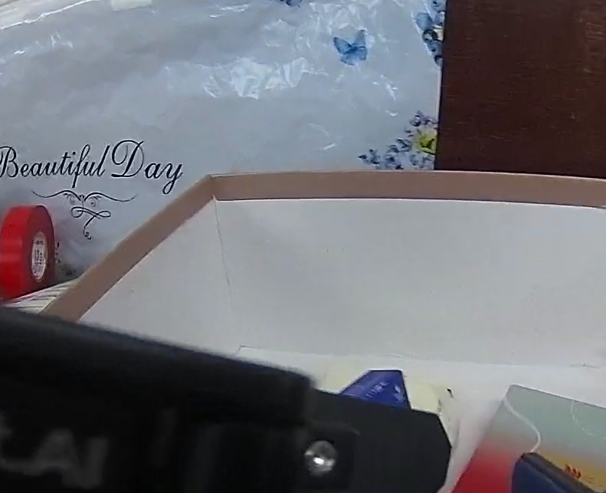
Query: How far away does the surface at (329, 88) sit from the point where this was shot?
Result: 30.2 cm
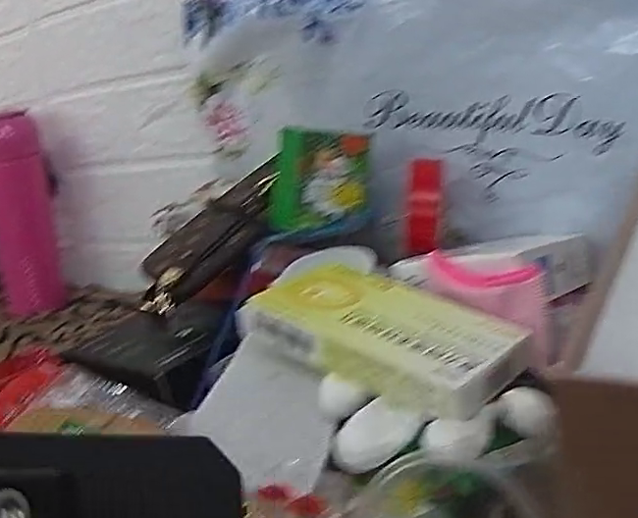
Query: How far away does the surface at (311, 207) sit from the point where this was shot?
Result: 43.2 cm
